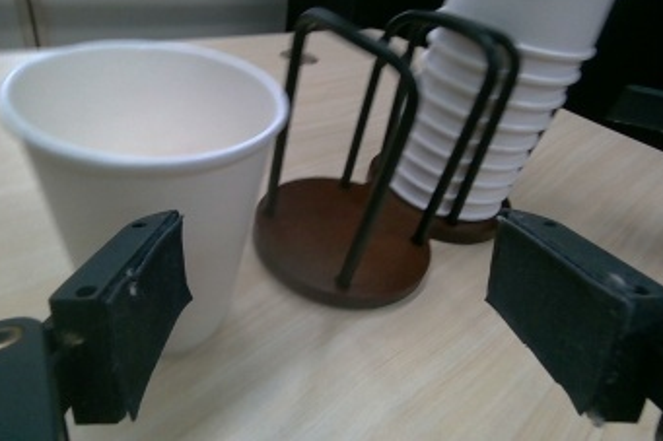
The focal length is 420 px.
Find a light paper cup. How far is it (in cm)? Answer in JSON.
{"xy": [146, 119], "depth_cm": 18.0}
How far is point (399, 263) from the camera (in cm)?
23.5
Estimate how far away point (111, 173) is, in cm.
10.7
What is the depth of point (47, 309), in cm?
18.8
